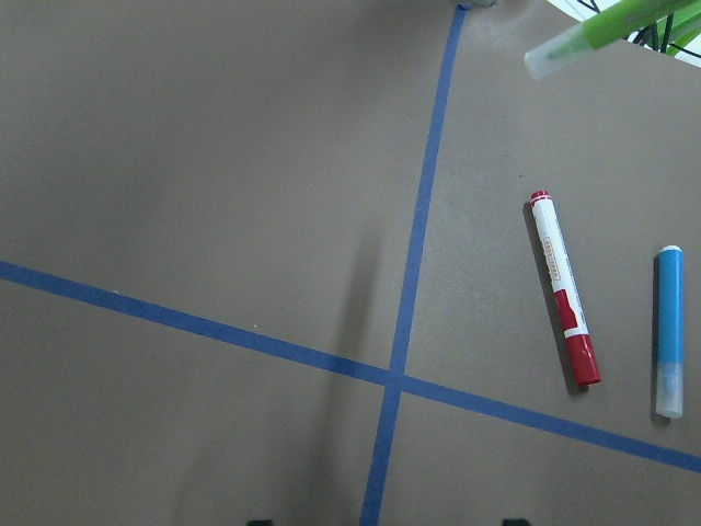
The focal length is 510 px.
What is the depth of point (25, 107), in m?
0.333
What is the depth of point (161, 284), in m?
0.299
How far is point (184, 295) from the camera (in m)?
0.299
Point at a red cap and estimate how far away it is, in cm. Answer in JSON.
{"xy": [581, 347], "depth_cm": 32.5}
